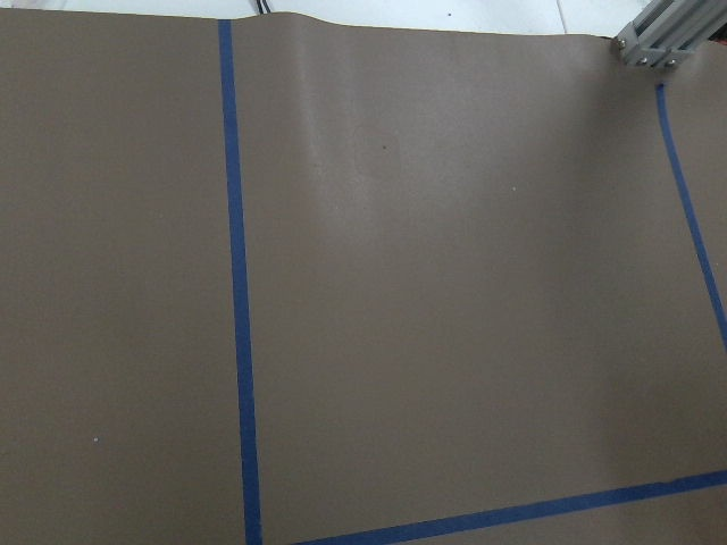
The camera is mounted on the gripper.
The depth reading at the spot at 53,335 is 0.339 m.
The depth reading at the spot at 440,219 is 0.419 m.
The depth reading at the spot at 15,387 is 0.326 m.
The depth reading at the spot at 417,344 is 0.388 m.
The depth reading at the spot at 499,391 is 0.391 m.
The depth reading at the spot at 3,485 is 0.311 m.
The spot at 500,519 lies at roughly 0.366 m from the camera.
